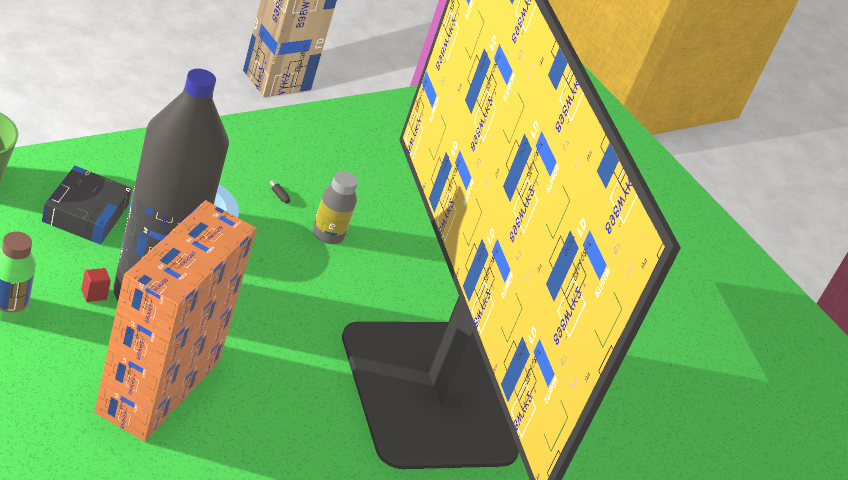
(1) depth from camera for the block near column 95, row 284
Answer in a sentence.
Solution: The block near column 95, row 284 sits 1.76 m from the camera.
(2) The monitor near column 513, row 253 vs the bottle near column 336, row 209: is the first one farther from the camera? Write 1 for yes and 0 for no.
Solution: 0
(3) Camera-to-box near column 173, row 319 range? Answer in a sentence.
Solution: The distance from the camera to the box near column 173, row 319 is 1.54 m.
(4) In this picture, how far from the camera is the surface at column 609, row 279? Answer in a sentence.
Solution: The distance from the camera to the surface at column 609, row 279 comes out to 1.42 m.
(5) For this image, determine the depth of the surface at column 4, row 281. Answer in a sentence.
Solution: Relative to the camera, the surface at column 4, row 281 sits at a depth of 1.69 m.
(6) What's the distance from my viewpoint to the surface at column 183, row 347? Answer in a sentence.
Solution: Looking through the camera, the surface at column 183, row 347 is about 1.61 m away.
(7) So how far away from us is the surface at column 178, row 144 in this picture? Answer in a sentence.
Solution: Along the camera's viewing axis, the surface at column 178, row 144 is 1.64 m out.
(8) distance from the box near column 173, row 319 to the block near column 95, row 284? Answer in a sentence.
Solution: The actual distance between the box near column 173, row 319 and the block near column 95, row 284 is close to 0.26 m.
